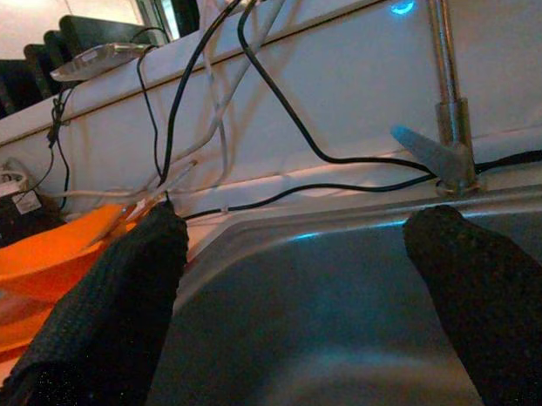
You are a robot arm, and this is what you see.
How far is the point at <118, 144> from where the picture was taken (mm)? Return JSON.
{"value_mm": 534}
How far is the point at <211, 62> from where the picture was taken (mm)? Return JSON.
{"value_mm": 411}
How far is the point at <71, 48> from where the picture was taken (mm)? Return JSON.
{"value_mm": 546}
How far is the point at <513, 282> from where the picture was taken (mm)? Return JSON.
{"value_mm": 67}
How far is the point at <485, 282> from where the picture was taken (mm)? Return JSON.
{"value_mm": 71}
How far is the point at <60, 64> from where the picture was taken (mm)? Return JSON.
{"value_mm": 577}
